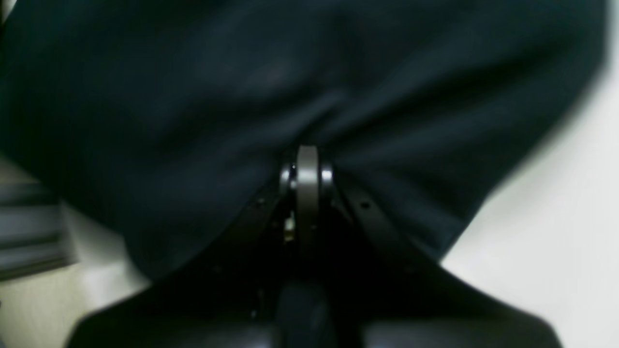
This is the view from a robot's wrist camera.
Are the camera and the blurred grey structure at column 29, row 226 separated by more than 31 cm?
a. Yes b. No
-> b
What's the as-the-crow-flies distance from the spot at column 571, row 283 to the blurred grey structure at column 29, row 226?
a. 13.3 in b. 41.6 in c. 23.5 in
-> a
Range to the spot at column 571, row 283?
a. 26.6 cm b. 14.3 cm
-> b
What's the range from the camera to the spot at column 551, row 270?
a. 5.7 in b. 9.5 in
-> a
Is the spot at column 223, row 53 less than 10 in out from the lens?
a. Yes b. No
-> a
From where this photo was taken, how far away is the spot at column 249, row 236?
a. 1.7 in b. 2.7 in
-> b
